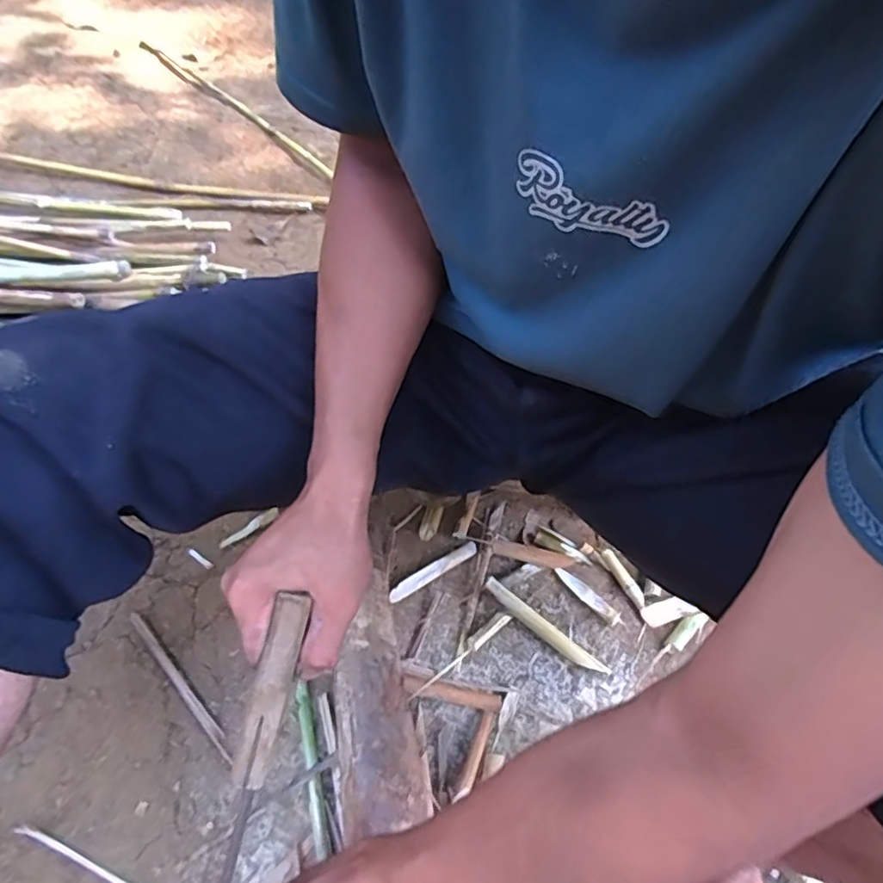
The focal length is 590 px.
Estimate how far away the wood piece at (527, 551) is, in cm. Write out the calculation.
Opposite edges: (489, 543), (575, 564)
True size ≈ 9.4 cm
Apparent size = √((575 - 489)² + (564 - 543)²) = 89 px
Distance from the camera = focal length · true size / apparent size = 590 · 9.4 / 89 = 62.3 cm
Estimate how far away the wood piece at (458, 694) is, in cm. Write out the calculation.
Opposite edges: (402, 683), (502, 704)
True size ≈ 9.3 cm
Apparent size = √((502 - 402)² + (704 - 683)²) = 102 px
Distance from the camera = focal length · true size / apparent size = 590 · 9.3 / 102 = 53.8 cm
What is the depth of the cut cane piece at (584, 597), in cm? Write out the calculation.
Opposite edges: (555, 568), (619, 623)
True size ≈ 8.6 cm
Apparent size = √((619 - 555)² + (623 - 568)²) = 84 px
Distance from the camera = focal length · true size / apparent size = 590 · 8.6 / 84 = 60.4 cm
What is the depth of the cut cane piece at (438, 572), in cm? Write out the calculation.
Opposite edges: (388, 598), (476, 545)
True size ≈ 10.7 cm
Apparent size = √((476 - 388)² + (598 - 545)²) = 103 px
Distance from the camera = focal length · true size / apparent size = 590 · 10.7 / 103 = 61.3 cm
